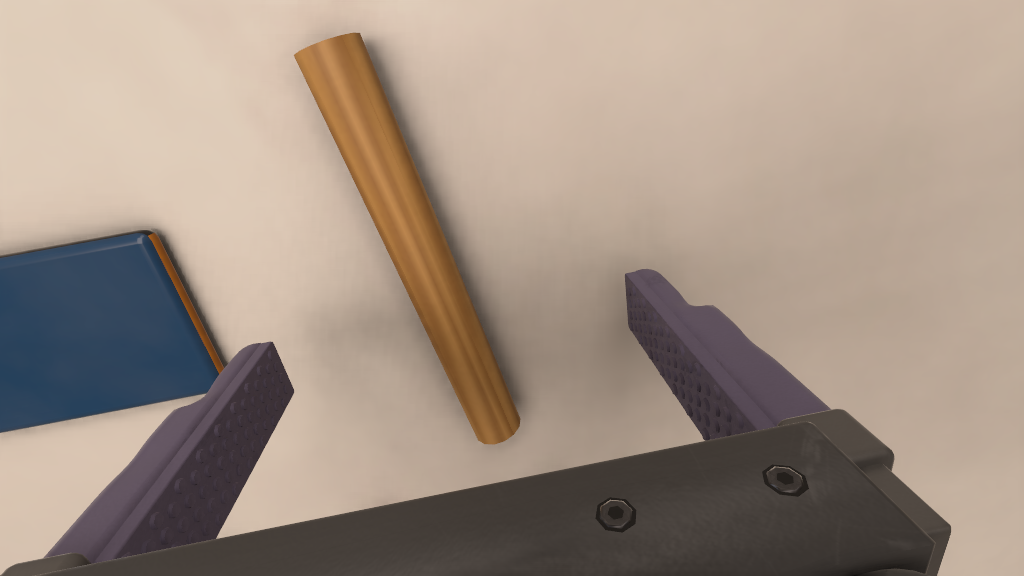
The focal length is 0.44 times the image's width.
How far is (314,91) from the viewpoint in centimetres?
13.5

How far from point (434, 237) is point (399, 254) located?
0.50 inches

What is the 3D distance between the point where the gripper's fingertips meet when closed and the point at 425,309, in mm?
18

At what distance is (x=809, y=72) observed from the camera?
0.162m

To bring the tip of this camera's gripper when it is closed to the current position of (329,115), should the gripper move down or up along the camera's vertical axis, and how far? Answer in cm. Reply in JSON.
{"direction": "up", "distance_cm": 6.4}

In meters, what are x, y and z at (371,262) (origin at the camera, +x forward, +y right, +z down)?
(0.174, -0.052, -0.009)

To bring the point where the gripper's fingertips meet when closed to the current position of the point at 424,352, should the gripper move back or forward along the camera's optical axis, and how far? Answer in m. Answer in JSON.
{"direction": "forward", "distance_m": 0.040}

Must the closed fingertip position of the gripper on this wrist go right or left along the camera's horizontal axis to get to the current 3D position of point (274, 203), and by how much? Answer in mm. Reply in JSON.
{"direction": "left", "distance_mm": 64}

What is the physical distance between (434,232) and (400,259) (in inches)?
0.56

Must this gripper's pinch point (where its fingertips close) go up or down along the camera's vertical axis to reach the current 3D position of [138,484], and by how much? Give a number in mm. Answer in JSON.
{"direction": "down", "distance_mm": 25}

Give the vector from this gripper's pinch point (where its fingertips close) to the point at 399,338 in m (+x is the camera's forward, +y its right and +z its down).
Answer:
(0.036, -0.027, 0.006)

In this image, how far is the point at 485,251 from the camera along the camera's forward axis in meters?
0.176

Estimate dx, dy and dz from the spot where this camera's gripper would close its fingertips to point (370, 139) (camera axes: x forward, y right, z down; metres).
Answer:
(-0.013, -0.024, -0.058)

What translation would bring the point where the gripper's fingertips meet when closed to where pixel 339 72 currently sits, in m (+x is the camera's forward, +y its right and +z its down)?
(-0.021, -0.030, -0.074)

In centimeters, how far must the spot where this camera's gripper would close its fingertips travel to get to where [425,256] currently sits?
2.7

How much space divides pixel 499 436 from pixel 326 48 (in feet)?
0.476

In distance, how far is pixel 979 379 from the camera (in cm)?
22.7

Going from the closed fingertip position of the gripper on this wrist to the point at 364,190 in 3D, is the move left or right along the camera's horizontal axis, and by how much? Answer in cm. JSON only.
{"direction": "left", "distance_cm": 2.8}

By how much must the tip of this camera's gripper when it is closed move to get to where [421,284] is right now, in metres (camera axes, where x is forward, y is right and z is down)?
(0.007, -0.013, -0.016)

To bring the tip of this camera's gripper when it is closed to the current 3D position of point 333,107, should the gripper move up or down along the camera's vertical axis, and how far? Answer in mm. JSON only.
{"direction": "up", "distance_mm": 66}
